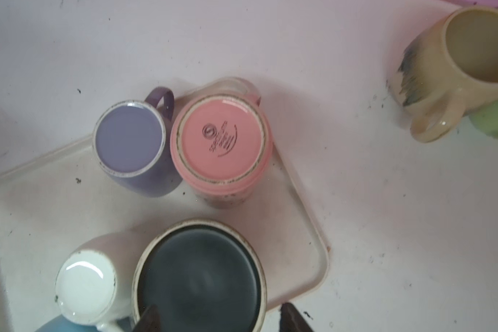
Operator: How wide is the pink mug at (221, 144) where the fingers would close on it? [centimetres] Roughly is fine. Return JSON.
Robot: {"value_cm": 8}
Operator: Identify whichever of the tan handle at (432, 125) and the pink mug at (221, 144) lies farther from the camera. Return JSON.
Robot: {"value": "tan handle"}
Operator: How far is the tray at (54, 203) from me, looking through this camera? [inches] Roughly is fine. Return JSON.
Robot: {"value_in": 12}
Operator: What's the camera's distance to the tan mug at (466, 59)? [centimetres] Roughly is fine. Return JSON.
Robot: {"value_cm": 29}
